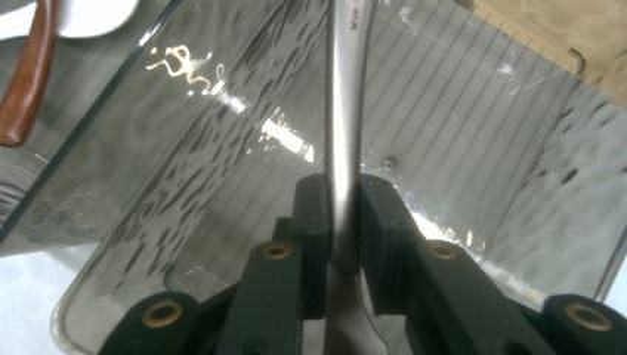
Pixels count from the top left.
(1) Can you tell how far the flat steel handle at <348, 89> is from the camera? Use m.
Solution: 0.086
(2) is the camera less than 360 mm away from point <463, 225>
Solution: Yes
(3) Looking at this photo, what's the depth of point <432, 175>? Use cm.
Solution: 19.0
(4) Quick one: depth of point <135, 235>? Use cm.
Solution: 12.0
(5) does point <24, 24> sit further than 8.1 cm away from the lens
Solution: Yes
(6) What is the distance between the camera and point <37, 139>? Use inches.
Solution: 7.2
